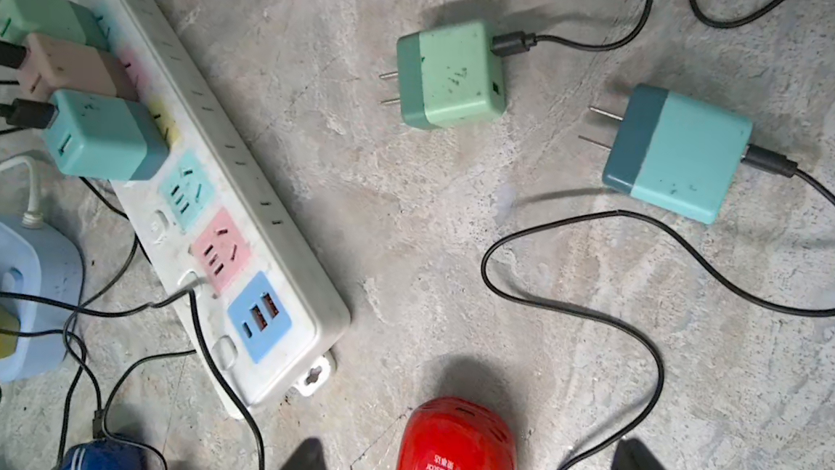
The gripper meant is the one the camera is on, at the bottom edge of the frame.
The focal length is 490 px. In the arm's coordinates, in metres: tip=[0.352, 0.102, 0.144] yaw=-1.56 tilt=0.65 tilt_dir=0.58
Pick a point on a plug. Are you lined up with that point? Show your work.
Plug: at (679, 142)
Going straight down, the gripper lands at: (581, 329)
Gap right in the picture ≈ 0.042 m
Gap up in the picture ≈ 0.076 m
Picture right, in the arm's axes = (cos(yaw), sin(yaw)) = (cos(-1.56), sin(-1.56)) = (0.011, -1.000)
Picture up, in the arm's axes = (-sin(yaw), cos(yaw)) = (1.000, 0.011)
Move = gap right × picture right + gap up × picture up = 0.042 × (0.011, -1.000) + 0.076 × (1.000, 0.011) = (0.076, -0.041) m
Target = tip + move = (0.352, 0.102) + (0.076, -0.041) = (0.428, 0.061) m
Length of the move = √(0.076² + (-0.041)²) = 0.086 m
Lined up (within 0.02 m)? 0.086 ≥ 0.02, so no
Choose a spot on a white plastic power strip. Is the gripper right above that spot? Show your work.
White plastic power strip: at (210, 217)
Going straight down, the gripper lands at: (581, 329)
Gap right in the picture ≈ -0.198 m
Gap up in the picture ≈ 0.048 m
Picture right, in the arm's axes = (cos(yaw), sin(yaw)) = (cos(-1.56), sin(-1.56)) = (0.011, -1.000)
Picture up, in the arm's axes = (-sin(yaw), cos(yaw)) = (1.000, 0.011)
Move = gap right × picture right + gap up × picture up = -0.198 × (0.011, -1.000) + 0.048 × (1.000, 0.011) = (0.046, 0.199) m
Target = tip + move = (0.352, 0.102) + (0.046, 0.199) = (0.398, 0.301) m
Length of the move = √(0.046² + 0.199²) = 0.204 m
Lined up (within 0.02 m)? 0.204 ≥ 0.02, so no
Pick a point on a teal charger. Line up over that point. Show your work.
Teal charger: at (103, 138)
Going straight down, the gripper lands at: (581, 329)
Gap right in the picture ≈ -0.233 m
Gap up in the picture ≈ 0.086 m
Picture right, in the arm's axes = (cos(yaw), sin(yaw)) = (cos(-1.56), sin(-1.56)) = (0.011, -1.000)
Picture up, in the arm's axes = (-sin(yaw), cos(yaw)) = (1.000, 0.011)
Move = gap right × picture right + gap up × picture up = -0.233 × (0.011, -1.000) + 0.086 × (1.000, 0.011) = (0.083, 0.234) m
Target = tip + move = (0.352, 0.102) + (0.083, 0.234) = (0.435, 0.336) m
Length of the move = √(0.083² + 0.234²) = 0.248 m
Lined up before moving (within 0.02 m)? 0.248 ≥ 0.02, so no
